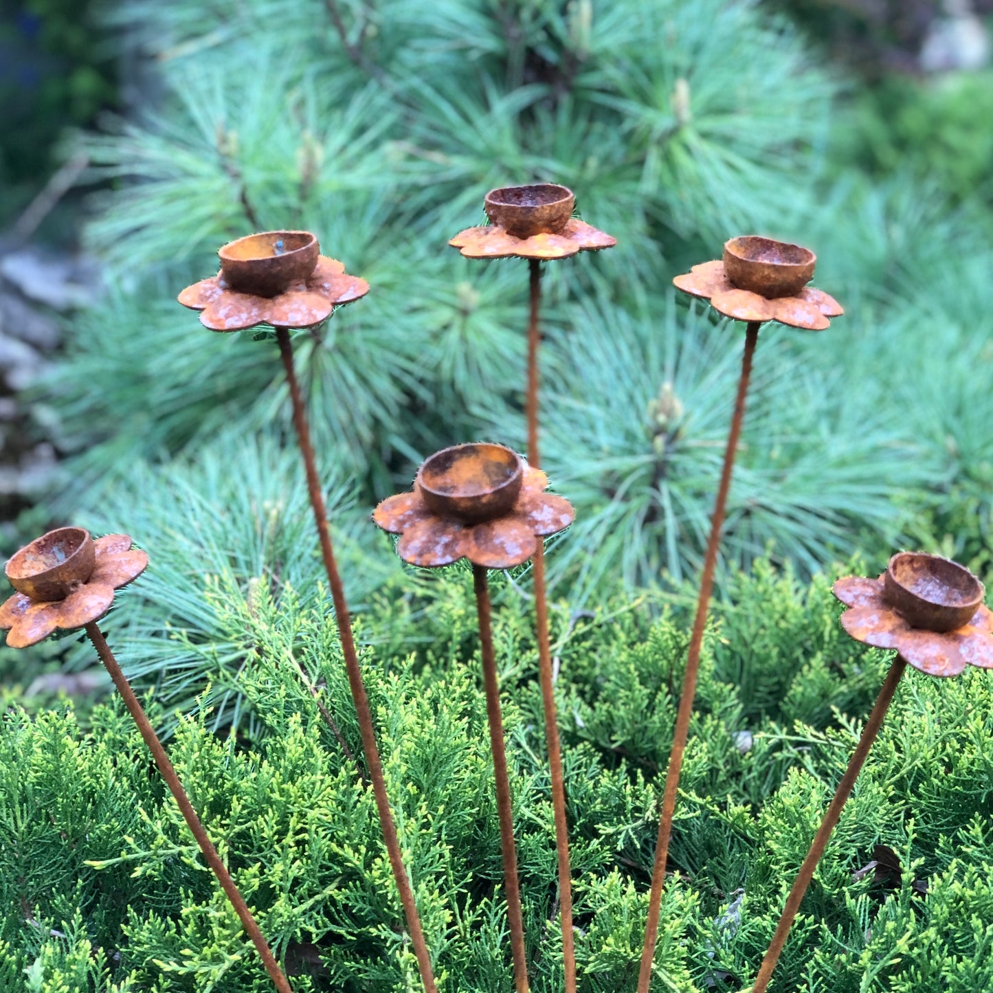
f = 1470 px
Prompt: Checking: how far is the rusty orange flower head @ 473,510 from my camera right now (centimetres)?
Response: 76.4 cm from the camera.

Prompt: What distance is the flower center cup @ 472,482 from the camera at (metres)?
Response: I'd estimate 0.796 m.

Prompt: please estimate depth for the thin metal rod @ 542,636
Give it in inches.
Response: I'd say 34.0 in.

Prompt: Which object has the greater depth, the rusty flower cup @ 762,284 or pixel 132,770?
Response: That would be pixel 132,770.

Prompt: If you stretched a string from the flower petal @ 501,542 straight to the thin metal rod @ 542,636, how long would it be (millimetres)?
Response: The distance is about 120 mm.

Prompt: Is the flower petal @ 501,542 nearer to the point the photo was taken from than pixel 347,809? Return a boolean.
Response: True

